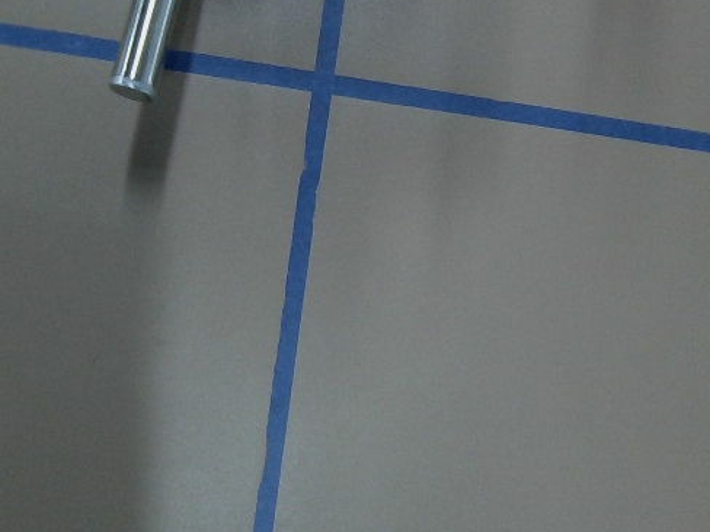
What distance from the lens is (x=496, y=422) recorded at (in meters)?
0.35

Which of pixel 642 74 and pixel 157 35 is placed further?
pixel 642 74

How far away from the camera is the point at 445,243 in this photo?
1.131 ft

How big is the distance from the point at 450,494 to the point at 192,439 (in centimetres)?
13.6

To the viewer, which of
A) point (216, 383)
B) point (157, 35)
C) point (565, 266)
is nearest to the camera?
point (157, 35)

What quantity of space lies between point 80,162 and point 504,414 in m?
0.25

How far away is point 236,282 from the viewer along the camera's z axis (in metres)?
0.33

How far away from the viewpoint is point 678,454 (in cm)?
37.0

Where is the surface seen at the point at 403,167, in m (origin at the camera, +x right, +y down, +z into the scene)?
(0.024, -0.049, 0.339)

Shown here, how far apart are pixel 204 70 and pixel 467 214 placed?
0.489 feet

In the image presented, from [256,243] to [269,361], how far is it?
59 mm

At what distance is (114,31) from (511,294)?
9.28 inches

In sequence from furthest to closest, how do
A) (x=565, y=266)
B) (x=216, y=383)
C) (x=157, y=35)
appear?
(x=565, y=266)
(x=216, y=383)
(x=157, y=35)

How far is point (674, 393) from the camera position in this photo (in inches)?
14.47

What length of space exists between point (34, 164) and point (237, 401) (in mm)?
151

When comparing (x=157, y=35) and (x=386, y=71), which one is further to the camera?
(x=386, y=71)

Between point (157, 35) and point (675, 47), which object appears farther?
point (675, 47)

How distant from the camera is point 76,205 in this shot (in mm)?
318

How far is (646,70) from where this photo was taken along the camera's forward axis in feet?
1.16

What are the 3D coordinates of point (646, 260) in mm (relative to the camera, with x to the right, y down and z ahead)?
(153, -3, 360)

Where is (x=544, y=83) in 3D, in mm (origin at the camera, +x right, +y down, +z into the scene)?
(97, -93, 347)

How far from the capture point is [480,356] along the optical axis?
35.1cm

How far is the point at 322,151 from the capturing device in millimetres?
333
